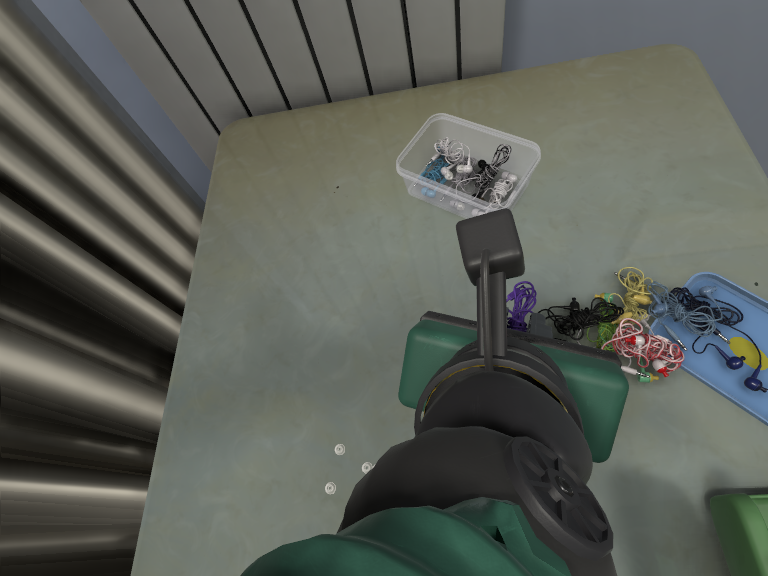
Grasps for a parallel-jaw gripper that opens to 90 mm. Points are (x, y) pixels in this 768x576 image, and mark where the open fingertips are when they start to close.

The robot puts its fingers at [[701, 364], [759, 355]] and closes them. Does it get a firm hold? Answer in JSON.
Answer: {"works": true}

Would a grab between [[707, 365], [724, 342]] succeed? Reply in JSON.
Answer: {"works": true}

